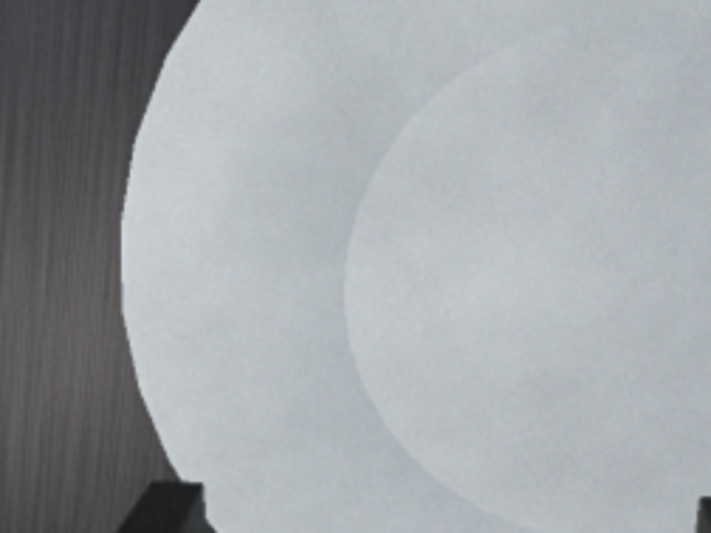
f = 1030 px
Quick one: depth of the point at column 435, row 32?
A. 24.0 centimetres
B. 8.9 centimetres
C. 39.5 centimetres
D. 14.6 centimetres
A.
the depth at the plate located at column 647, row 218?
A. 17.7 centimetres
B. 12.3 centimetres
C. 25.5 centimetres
C.
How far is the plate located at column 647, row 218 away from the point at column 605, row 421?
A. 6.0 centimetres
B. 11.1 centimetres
A.
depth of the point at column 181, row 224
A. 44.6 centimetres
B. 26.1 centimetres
B.
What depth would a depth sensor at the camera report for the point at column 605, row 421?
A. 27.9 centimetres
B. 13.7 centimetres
A.
